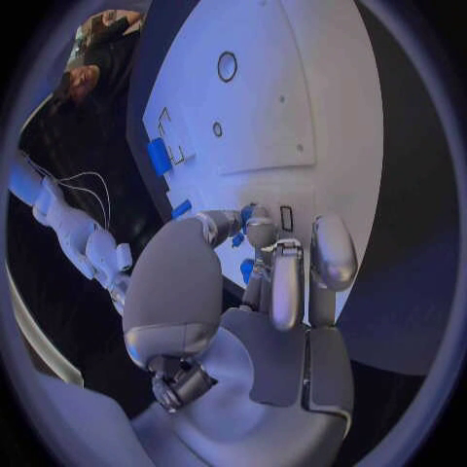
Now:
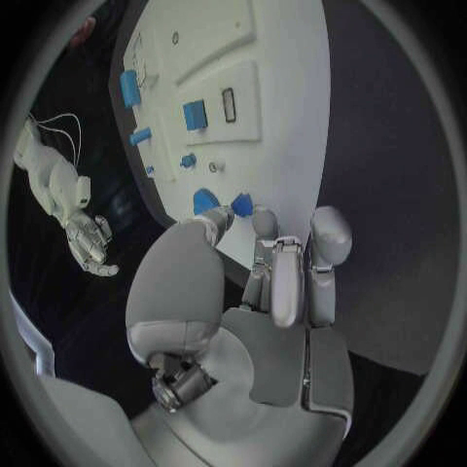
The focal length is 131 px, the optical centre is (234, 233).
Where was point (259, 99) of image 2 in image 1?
[314, 216]
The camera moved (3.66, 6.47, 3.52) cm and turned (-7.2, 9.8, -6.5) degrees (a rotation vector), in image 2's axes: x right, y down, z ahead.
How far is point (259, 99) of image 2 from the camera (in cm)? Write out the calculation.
Same point in image 1: (314, 216)
Lens distortion: too large to triangulate
Depth ≈ 8.2 cm
